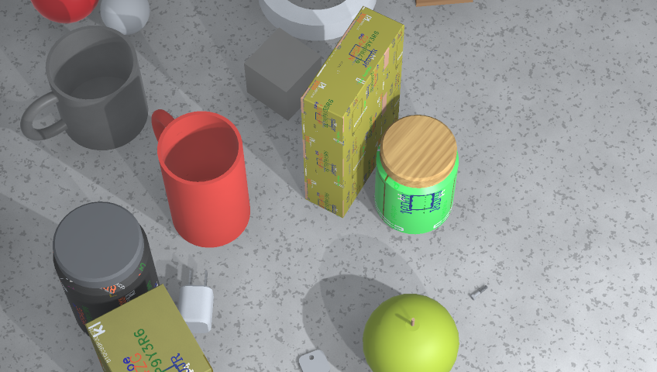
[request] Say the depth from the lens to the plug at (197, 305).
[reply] 116.6 centimetres or so.
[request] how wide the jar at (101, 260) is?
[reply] My estimate is 7.0 centimetres.
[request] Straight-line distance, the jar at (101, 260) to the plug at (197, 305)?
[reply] It's about 11.3 centimetres.
